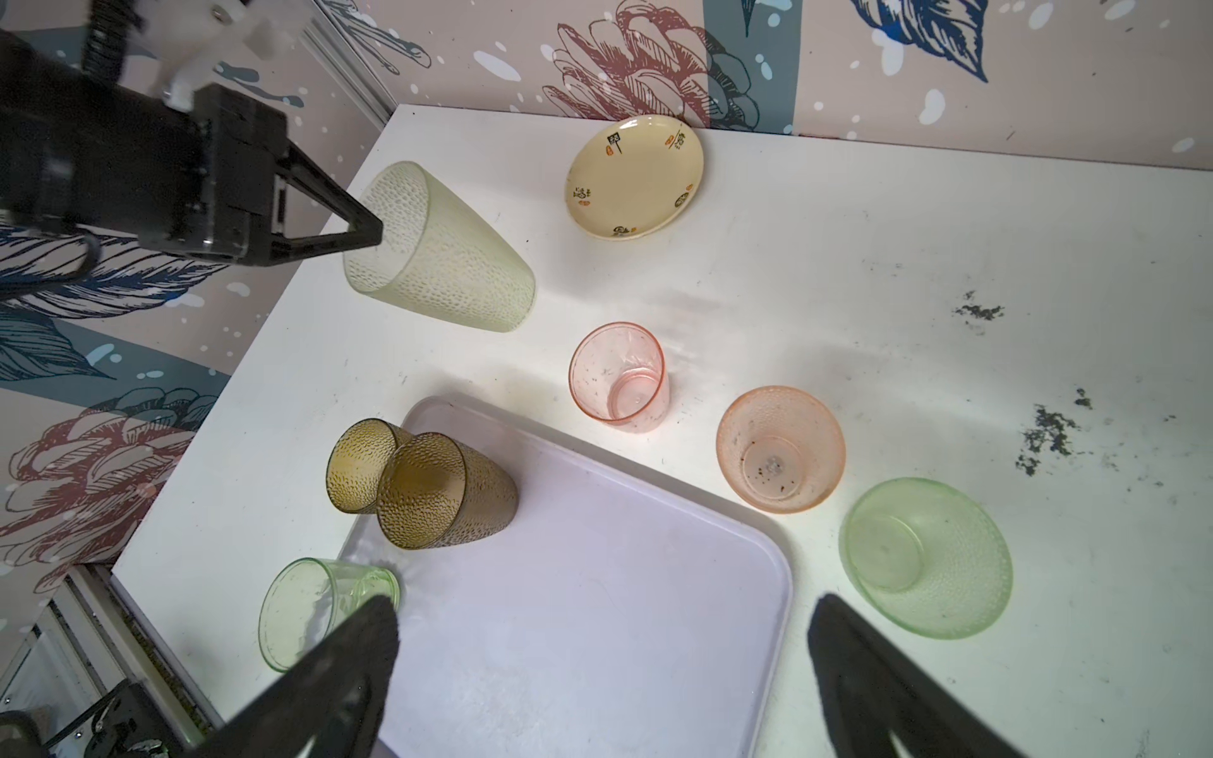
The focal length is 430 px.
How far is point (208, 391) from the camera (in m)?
0.620
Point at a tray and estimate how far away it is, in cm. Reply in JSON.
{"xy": [624, 525], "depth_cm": 34.8}
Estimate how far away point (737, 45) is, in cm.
39.4
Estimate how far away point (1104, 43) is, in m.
0.290
